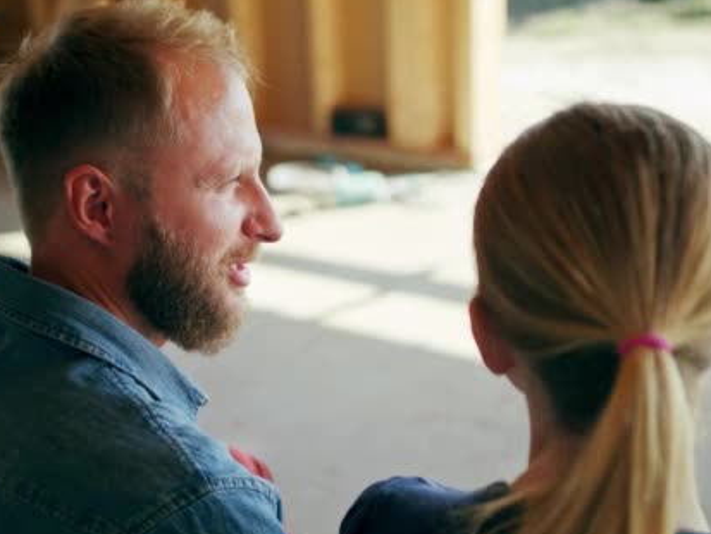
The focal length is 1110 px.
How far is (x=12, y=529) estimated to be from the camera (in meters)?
1.13

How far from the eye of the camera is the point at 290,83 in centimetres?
676

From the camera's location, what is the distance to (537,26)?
31.4 feet

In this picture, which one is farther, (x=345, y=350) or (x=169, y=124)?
(x=345, y=350)

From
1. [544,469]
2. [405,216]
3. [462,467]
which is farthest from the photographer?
[405,216]

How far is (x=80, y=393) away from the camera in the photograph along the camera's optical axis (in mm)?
1183

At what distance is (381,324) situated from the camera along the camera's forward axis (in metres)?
3.76

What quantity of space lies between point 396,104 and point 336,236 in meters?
1.46

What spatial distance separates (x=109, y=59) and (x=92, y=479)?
58 cm

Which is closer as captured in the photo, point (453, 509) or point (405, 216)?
point (453, 509)

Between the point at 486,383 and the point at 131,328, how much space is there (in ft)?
6.75

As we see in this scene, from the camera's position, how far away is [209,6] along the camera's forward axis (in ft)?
22.9

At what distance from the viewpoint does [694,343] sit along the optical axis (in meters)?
0.98

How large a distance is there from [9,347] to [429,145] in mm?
4828

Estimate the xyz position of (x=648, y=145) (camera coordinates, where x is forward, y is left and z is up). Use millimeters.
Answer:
(970, -255, 106)

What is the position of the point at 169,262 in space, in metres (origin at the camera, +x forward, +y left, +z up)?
(1.47, 0.25, 0.01)

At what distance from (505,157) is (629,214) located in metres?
0.14

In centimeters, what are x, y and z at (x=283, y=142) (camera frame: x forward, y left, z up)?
(654, 43, 74)

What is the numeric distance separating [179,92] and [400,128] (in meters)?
4.62

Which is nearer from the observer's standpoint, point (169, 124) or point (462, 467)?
point (169, 124)

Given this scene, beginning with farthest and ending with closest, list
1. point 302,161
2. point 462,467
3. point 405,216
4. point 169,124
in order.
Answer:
1. point 302,161
2. point 405,216
3. point 462,467
4. point 169,124

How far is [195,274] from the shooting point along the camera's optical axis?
1.49 m

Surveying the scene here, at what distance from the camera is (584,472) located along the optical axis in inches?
37.1
